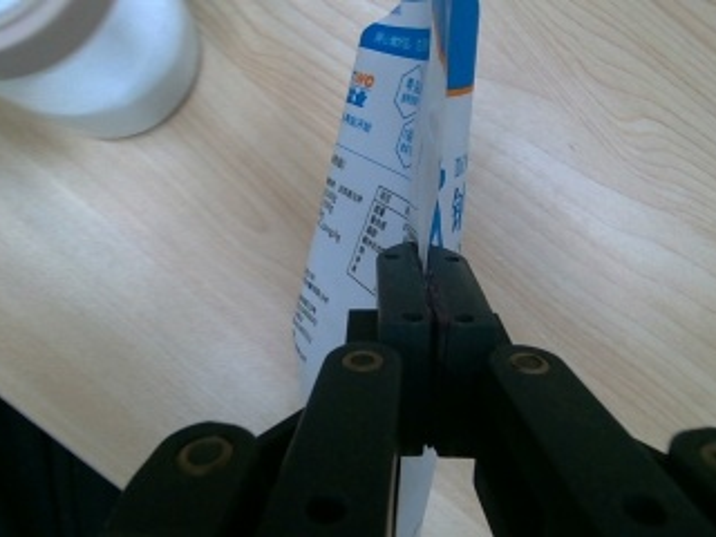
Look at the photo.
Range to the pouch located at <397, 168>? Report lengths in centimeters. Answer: 14 cm
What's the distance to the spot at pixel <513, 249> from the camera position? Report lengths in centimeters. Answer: 23 cm
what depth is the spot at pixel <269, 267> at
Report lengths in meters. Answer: 0.22 m
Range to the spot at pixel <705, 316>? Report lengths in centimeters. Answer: 23 cm
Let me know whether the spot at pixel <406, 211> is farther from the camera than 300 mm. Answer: nope
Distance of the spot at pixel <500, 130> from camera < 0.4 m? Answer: yep
